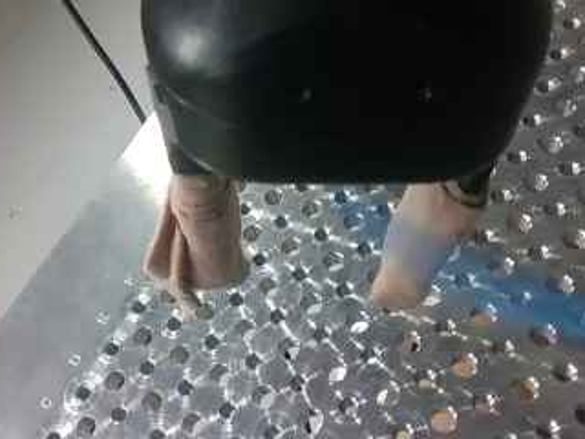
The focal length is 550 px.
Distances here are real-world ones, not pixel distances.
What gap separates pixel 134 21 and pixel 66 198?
0.554m

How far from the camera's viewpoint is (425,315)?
8.07 inches

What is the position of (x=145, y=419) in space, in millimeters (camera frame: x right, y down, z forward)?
(-56, 77, 210)

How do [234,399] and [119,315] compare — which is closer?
[234,399]

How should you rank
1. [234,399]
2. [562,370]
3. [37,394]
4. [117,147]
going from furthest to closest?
[117,147] → [37,394] → [234,399] → [562,370]

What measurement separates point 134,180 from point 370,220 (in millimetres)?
123

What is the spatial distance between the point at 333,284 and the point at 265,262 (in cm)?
3.2

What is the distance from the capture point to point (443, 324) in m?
0.202

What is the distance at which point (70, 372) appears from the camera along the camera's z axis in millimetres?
229

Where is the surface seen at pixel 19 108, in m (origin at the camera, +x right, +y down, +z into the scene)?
(-0.720, -0.291, 1.468)

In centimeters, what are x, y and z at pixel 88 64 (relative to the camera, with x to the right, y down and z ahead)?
(-54.5, -41.3, 149.6)

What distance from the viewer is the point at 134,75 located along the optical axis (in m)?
1.388

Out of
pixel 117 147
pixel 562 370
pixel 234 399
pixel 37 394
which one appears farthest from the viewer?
pixel 117 147

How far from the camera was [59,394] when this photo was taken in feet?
0.740

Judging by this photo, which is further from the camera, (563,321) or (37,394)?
(37,394)

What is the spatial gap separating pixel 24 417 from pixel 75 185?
1.129m

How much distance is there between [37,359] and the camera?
0.777 ft

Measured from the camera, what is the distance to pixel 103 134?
133.9 centimetres

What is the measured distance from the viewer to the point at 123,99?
1.390m

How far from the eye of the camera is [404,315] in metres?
0.207

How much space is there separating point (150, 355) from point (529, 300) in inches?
5.77

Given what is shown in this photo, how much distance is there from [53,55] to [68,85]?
0.500ft
